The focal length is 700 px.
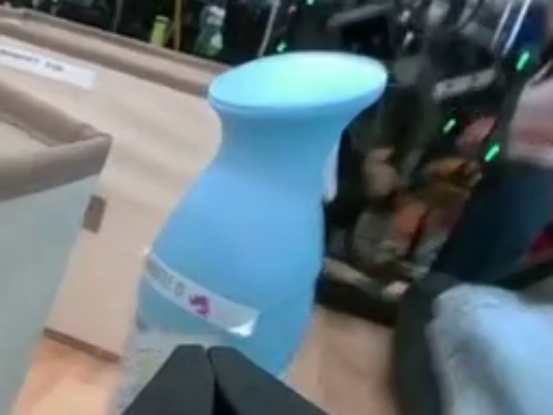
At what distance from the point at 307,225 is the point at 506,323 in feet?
1.173

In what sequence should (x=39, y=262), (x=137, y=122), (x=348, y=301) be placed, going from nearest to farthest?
(x=39, y=262)
(x=137, y=122)
(x=348, y=301)

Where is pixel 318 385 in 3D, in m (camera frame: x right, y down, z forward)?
(0.029, 0.129, 0.514)

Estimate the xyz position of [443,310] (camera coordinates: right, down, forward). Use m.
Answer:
(0.130, 0.083, 0.589)

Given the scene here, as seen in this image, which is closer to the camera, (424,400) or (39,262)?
(39,262)

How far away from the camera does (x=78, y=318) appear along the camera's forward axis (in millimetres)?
495

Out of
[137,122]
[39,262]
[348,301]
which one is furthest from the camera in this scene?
[348,301]

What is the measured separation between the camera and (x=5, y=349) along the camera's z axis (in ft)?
0.653

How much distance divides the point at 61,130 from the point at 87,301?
31.2 centimetres

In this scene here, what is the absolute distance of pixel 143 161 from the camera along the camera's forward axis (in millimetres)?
465

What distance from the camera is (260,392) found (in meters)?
0.087

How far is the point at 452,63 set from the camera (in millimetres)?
592

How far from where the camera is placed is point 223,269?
0.226 meters

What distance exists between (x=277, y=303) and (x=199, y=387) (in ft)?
0.481

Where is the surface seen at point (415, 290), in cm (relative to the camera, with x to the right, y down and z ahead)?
(13.3, 8.3, 72.3)

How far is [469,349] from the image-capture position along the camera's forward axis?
21.07 inches

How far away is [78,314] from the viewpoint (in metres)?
0.494

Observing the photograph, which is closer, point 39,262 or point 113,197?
point 39,262

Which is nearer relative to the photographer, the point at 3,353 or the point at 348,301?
the point at 3,353

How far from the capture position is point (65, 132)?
0.204 m

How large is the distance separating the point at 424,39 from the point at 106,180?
264mm

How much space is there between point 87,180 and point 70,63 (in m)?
0.278

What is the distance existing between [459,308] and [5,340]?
1.438 ft
